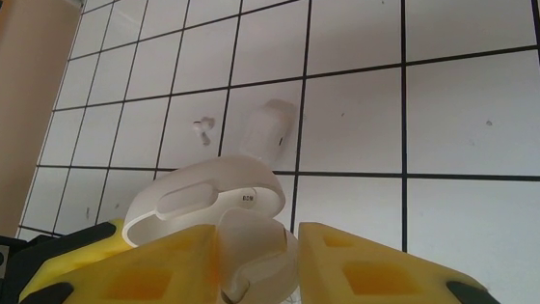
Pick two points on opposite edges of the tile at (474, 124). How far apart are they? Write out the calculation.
Actual size: about 9.4 cm
Opposite edges: (467, 58), (480, 172)
Apparent size = sqrt((480 - 467)^2 + (172 - 58)^2) = 115 px
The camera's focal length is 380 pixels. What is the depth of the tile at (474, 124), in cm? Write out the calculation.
Distance = focal length * actual size / apparent size = 380 * 9.4 / 115 = 31.1 cm
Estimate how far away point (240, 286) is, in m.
0.090
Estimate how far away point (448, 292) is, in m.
0.059
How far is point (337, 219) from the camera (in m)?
0.331
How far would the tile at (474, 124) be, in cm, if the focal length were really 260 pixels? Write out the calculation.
Distance = focal length * actual size / apparent size = 260 * 9.4 / 115 = 21.3 cm
